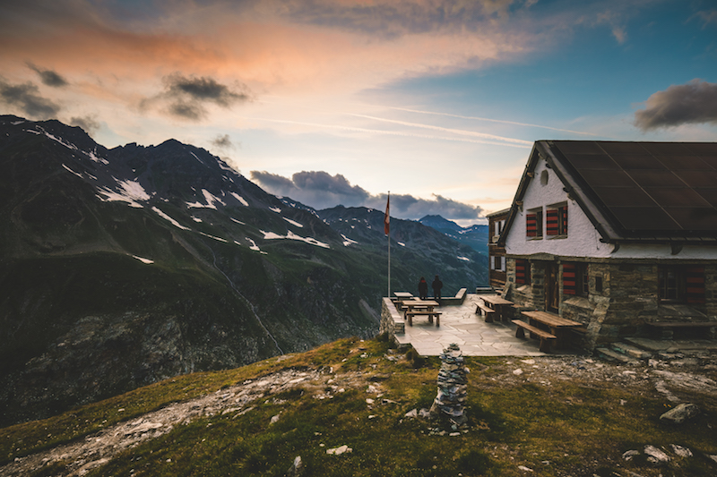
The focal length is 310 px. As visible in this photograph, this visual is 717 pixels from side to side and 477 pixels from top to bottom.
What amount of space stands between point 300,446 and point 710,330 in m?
15.6

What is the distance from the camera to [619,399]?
7.77 meters

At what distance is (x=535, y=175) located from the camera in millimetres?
18062

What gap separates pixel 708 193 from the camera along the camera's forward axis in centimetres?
1327

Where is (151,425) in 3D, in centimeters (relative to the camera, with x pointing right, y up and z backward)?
(-734, -665, -1095)

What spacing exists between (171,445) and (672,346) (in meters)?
16.5

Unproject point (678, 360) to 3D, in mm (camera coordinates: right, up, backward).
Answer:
(10497, -3993, -10102)

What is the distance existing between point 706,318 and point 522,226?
8.91 meters

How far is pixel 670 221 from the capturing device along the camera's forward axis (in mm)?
12047

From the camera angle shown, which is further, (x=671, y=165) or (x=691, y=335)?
(x=671, y=165)

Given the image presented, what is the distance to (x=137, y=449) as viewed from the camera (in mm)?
8961

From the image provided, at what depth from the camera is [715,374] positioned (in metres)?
9.01

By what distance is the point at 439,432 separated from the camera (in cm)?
664

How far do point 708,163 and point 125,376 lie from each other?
339 feet

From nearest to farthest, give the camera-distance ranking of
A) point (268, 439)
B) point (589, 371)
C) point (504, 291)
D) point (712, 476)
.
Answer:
point (712, 476), point (268, 439), point (589, 371), point (504, 291)

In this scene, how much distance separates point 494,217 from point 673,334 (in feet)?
114

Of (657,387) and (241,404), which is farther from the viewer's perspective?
(241,404)

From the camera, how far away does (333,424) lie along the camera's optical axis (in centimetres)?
769

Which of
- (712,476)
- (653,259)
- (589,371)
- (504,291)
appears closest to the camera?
(712,476)

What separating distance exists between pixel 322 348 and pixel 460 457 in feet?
40.8

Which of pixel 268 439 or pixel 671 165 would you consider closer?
pixel 268 439

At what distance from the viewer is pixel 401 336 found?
1423 cm

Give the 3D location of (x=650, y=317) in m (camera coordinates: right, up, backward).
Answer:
(11.18, -3.02, -11.81)
